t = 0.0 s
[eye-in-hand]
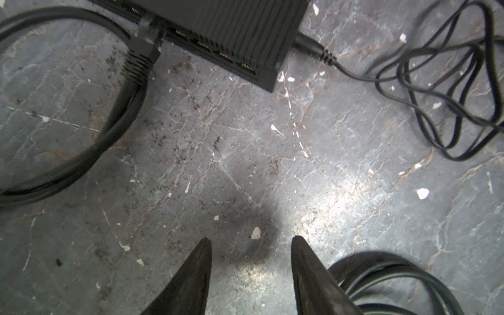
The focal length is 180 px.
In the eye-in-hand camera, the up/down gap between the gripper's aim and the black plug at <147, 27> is 10.0 cm up.
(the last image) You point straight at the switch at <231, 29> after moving 0.9 cm left and 9.8 cm up.
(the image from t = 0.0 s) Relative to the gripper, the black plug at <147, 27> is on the left.
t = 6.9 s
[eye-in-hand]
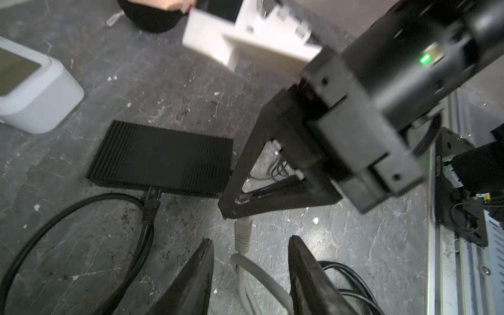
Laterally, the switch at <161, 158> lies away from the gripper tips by 9.7 cm left.
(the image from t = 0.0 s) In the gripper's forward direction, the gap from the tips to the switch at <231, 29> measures 4.5 cm.
